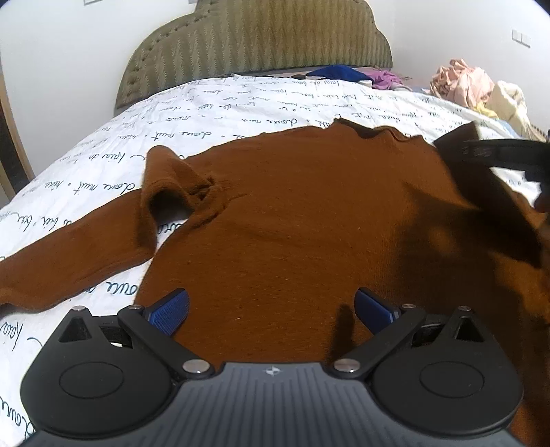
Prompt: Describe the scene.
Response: A brown long-sleeved garment is spread out on a bed with a white cover printed with dark handwriting. A padded headboard and a few bunched fabric items are at the far end. Part of a dark gripper shows in the foreground.

Prompt: How long would a straight line from the rust-brown knitted sweater at pixel x=292, y=220 to the spot at x=408, y=270 be?
Response: Best guess: 4.2 inches.

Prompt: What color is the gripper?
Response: Black

Prompt: Estimate how far the spot at x=407, y=270 lies from the spot at x=291, y=420 in the physical scene.
Response: Close to 6.8 inches.

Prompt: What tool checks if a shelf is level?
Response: A spirit level

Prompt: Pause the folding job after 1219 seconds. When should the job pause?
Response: After 1219 seconds

